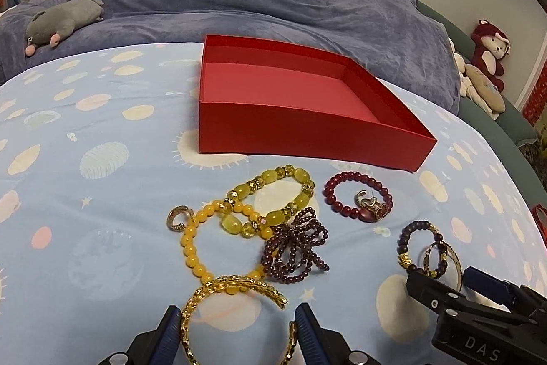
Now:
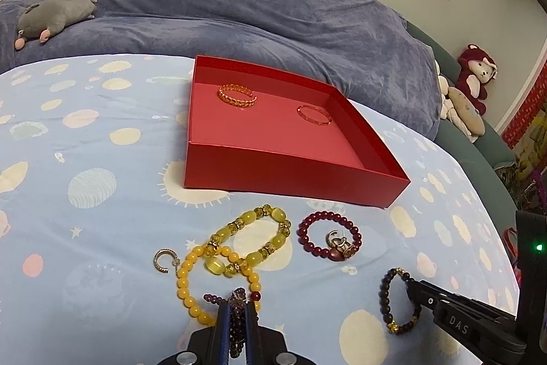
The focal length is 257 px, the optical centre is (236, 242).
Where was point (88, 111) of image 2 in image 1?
[100, 95]
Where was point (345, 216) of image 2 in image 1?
[373, 177]
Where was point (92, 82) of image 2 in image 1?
[104, 71]
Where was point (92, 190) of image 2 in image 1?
[103, 162]
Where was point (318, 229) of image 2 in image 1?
[345, 189]
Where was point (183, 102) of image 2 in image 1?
[196, 80]
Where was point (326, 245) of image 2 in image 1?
[355, 205]
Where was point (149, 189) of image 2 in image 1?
[163, 156]
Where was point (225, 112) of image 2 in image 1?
[239, 86]
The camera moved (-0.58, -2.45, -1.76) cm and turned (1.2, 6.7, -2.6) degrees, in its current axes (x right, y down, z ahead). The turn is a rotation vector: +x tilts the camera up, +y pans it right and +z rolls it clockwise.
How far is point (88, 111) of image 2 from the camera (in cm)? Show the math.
Match in image 1: (100, 95)
Lens distortion: too large to triangulate
Estimated depth: about 25.6 cm
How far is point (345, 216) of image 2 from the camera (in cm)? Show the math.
Match in image 1: (373, 177)
Lens distortion: too large to triangulate
Estimated depth: about 25.1 cm
